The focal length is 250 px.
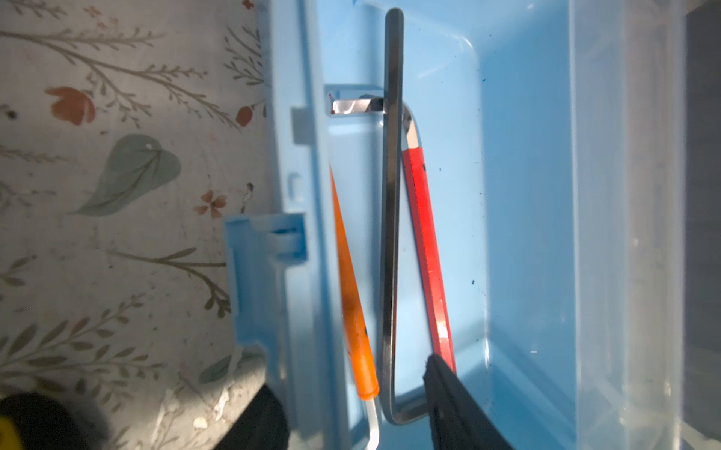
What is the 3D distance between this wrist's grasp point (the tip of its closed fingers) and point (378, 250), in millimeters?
58

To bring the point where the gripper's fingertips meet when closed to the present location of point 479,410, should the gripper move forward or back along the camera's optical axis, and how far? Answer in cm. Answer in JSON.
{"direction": "back", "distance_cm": 2.5}

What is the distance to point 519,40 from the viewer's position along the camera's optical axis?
13.7cm

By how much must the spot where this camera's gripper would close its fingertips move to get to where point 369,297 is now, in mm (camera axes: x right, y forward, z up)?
(5, 39, 15)

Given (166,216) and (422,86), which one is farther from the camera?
(422,86)

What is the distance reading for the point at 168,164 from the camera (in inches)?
3.83

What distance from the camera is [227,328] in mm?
107

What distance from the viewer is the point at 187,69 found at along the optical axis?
0.327ft

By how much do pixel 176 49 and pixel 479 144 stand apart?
16.2cm

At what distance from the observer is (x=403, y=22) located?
12.9 cm

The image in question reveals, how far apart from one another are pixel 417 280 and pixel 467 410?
82 mm

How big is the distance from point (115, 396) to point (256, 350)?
0.048 metres

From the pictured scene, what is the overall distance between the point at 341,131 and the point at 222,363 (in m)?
0.110

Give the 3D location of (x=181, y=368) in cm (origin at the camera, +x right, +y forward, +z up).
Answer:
(-7.1, 10.0, -5.3)

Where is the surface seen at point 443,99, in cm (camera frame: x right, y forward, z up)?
(4.8, 14.9, 7.0)

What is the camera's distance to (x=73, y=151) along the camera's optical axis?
0.086m

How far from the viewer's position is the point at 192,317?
101 millimetres

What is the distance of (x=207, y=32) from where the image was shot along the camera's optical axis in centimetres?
10.2

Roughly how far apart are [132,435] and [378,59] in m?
0.184

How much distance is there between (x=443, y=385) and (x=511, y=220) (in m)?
0.114

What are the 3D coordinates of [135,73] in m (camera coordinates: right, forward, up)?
(-0.083, 0.093, 0.052)

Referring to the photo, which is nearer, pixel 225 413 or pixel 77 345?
pixel 77 345

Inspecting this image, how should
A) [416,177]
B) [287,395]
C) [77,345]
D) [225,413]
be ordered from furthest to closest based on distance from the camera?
[416,177] → [225,413] → [77,345] → [287,395]

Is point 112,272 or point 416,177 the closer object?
point 112,272

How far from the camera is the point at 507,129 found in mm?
151

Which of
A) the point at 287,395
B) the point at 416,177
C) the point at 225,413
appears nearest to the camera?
the point at 287,395

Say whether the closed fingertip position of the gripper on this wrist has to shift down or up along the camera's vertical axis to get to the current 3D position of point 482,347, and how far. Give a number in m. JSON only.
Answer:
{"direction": "down", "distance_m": 0.027}
